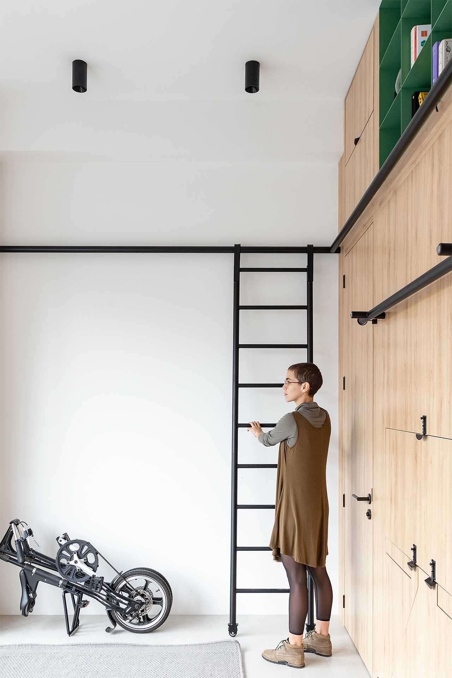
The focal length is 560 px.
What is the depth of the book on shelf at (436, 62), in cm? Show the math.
Opposite edges: (435, 41), (434, 82)
Actual size ≈ 13.4 cm
Apparent size = √((435 − 434)² + (82 − 41)²) = 41 px
Distance = focal length × actual size / apparent size = 560 × 13.4 / 41 = 183.0 cm
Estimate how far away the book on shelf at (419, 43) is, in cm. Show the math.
Opposite edges: (431, 26), (410, 64)
Actual size ≈ 16.5 cm
Apparent size = √((431 − 410)² + (64 − 26)²) = 43 px
Distance = focal length × actual size / apparent size = 560 × 16.5 / 43 = 214.9 cm
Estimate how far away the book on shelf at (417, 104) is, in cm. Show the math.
Opposite edges: (428, 91), (412, 117)
Actual size ≈ 11.6 cm
Apparent size = √((428 − 412)² + (117 − 91)²) = 31 px
Distance = focal length × actual size / apparent size = 560 × 11.6 / 31 = 209.5 cm
